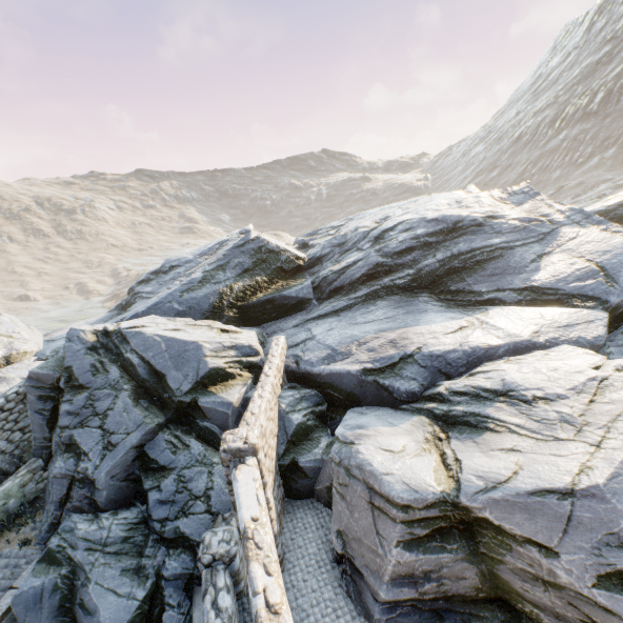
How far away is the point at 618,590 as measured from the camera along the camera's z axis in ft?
13.9

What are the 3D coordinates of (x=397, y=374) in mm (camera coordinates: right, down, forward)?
(2401, 1737, 9346)

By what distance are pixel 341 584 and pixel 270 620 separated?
3.75 metres

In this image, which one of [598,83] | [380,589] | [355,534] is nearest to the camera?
[380,589]

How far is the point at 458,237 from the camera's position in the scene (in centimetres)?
1457

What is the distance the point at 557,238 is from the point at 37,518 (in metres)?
20.0

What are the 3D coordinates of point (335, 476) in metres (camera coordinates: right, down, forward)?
(0.54, 3.69, 7.60)

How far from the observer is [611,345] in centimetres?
1071

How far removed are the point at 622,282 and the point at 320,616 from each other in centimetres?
1240

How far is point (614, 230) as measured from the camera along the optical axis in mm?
12673

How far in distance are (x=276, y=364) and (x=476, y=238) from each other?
33.6 feet

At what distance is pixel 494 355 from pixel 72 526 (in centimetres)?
1100

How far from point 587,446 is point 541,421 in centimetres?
86

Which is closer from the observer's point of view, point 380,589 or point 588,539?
point 588,539

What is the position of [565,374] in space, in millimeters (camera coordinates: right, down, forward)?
(5423, 1329, 7042)

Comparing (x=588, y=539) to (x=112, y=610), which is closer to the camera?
(x=588, y=539)

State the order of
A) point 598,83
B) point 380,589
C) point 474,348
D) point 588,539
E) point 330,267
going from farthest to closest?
point 598,83 > point 330,267 > point 474,348 > point 380,589 > point 588,539

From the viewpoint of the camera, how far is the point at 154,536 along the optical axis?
7.69m

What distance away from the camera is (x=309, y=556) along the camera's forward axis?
24.6 feet

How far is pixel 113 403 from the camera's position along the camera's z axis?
352 inches

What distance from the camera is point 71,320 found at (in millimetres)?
63361

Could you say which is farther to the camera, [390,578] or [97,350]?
[97,350]

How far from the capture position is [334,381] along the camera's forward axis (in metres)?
10.2
